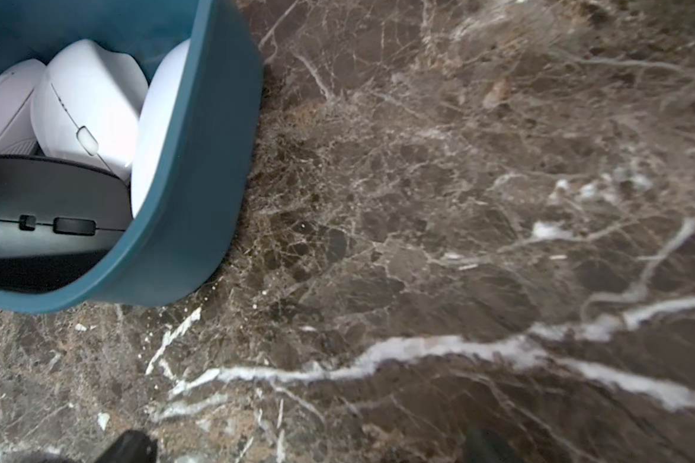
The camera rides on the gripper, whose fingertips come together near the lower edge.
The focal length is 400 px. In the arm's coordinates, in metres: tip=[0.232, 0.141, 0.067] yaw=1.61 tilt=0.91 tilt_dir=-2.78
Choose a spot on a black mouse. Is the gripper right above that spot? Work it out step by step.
Black mouse: pixel (32, 227)
Spot straight below the gripper: (364, 436)
Gap right in the image ≈ -0.138 m
Gap up in the image ≈ 0.078 m
Image right, in the arm's axes = (cos(yaw), sin(yaw)) = (cos(1.61), sin(1.61)) = (-0.039, 0.999)
Image up, in the arm's axes = (-sin(yaw), cos(yaw)) = (-0.999, -0.039)
Move = gap right · image right + gap up · image up = -0.138 · (-0.039, 0.999) + 0.078 · (-0.999, -0.039) = (-0.073, -0.141) m
Target = tip + move = (0.232, 0.141) + (-0.073, -0.141) = (0.159, 0.000) m
Length of the move = √((-0.073)² + (-0.141)²) = 0.159 m
Lined up (within 0.02 m)? 0.159 ≥ 0.02, so no
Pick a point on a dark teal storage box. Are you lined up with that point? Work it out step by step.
Dark teal storage box: pixel (205, 147)
Spot straight below the gripper: (364, 436)
Gap right in the image ≈ -0.041 m
Gap up in the image ≈ 0.093 m
Image right, in the arm's axes = (cos(yaw), sin(yaw)) = (cos(1.61), sin(1.61)) = (-0.039, 0.999)
Image up, in the arm's axes = (-sin(yaw), cos(yaw)) = (-0.999, -0.039)
Move = gap right · image right + gap up · image up = -0.041 · (-0.039, 0.999) + 0.093 · (-0.999, -0.039) = (-0.091, -0.045) m
Target = tip + move = (0.232, 0.141) + (-0.091, -0.045) = (0.141, 0.096) m
Length of the move = √((-0.091)² + (-0.045)²) = 0.102 m
Lined up (within 0.02 m)? 0.102 ≥ 0.02, so no
